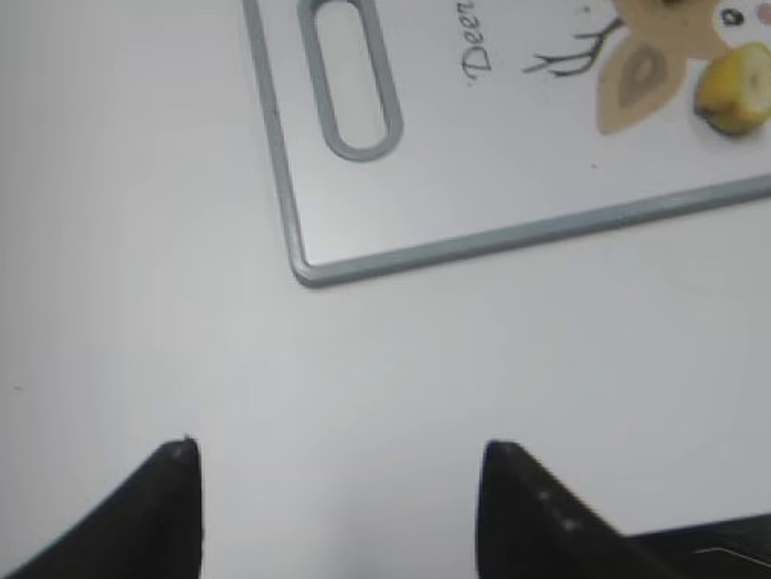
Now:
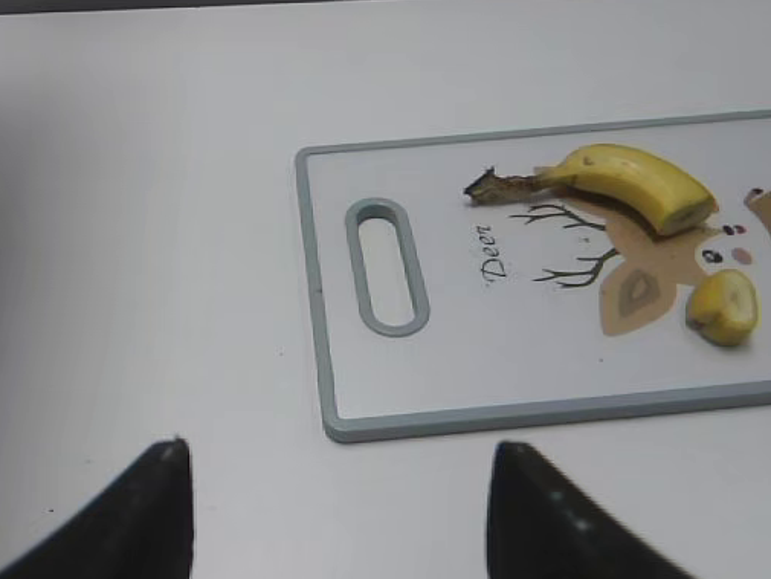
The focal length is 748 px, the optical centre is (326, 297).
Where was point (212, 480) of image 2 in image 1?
[185, 343]
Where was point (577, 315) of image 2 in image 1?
[571, 111]
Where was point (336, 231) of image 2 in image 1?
[288, 27]
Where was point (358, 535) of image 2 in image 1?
[338, 387]
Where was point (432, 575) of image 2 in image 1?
[415, 420]
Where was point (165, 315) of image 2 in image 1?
[105, 155]
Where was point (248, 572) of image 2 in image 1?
[232, 434]
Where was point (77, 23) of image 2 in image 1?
out of view
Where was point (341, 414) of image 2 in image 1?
[309, 260]
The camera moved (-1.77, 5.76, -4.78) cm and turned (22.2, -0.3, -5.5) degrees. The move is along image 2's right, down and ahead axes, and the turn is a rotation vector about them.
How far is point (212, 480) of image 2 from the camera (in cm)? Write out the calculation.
Same point in image 1: (185, 343)
Lens distortion: small
With the camera's turn undone = (185, 343) rotated by (-22.2, 0.3, 5.5) degrees = (156, 641)
Parallax in y = 641 - 480 = 161 px
Pixels from centre = 641 - 297 = 344 px
Depth = (focal length * move down - pixels from centre * move ahead) / parallax = (748 * 5.76 - 344 * (-4.78)) / 161 = (4308.48 - (-1644.32)) / 161 = 5952.8 / 161 = 37.0 cm
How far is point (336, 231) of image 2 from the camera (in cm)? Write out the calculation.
Same point in image 1: (288, 27)
Lens distortion: small
With the camera's turn undone = (288, 27) rotated by (-22.2, 0.3, 5.5) degrees = (305, 325)
Parallax in y = 325 - 231 = 94 px
Pixels from centre = 325 - 297 = 28 px
Depth = (focal length * move down - pixels from centre * move ahead) / parallax = (748 * 5.76 - 28 * (-4.78)) / 94 = (4308.48 - (-133.84)) / 94 = 4442.32 / 94 = 47.3 cm
